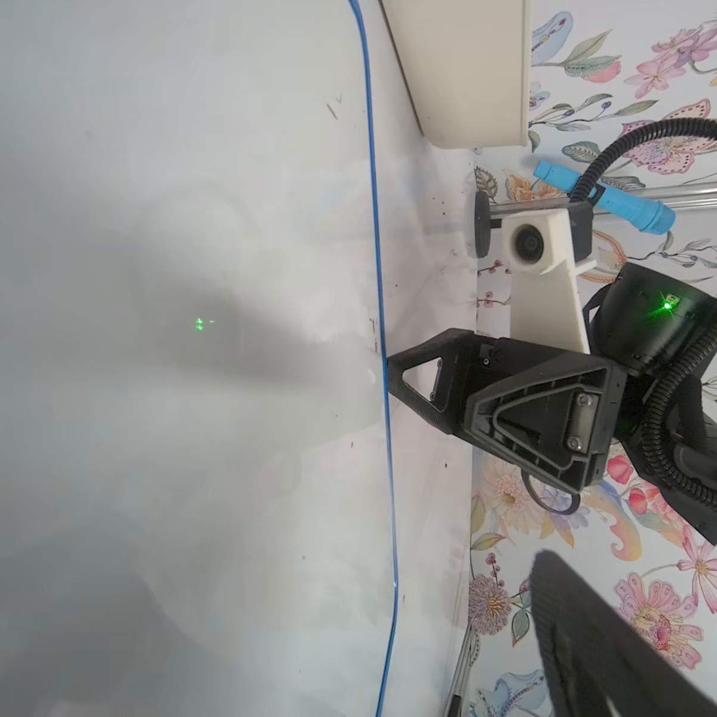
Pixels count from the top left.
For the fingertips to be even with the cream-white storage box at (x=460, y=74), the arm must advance 24 centimeters.
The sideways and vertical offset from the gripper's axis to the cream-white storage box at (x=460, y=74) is 6 centimeters to the right and 12 centimeters up.
